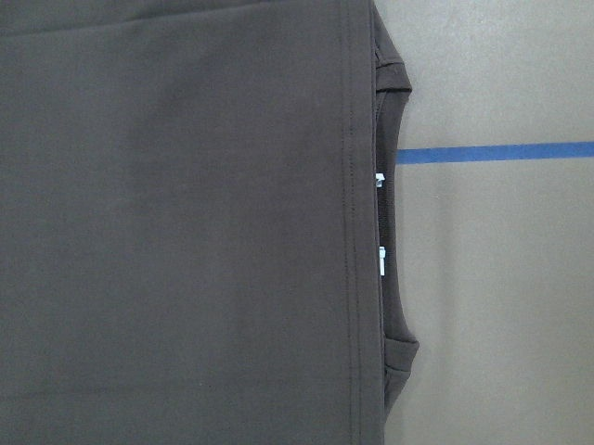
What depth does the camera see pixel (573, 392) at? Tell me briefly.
Pixel (573, 392) lies at roughly 26.4 centimetres from the camera.
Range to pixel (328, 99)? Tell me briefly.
In camera coordinates, pixel (328, 99) has a depth of 29.5 centimetres.
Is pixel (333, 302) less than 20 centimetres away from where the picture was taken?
no
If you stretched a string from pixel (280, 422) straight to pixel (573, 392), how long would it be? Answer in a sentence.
Taking depth into account, pixel (280, 422) and pixel (573, 392) are 18.5 centimetres apart.
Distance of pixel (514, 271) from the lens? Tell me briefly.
The photo places pixel (514, 271) at a depth of 27.4 centimetres.
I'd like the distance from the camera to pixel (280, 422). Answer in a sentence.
In this image, the depth of pixel (280, 422) is roughly 28.5 centimetres.
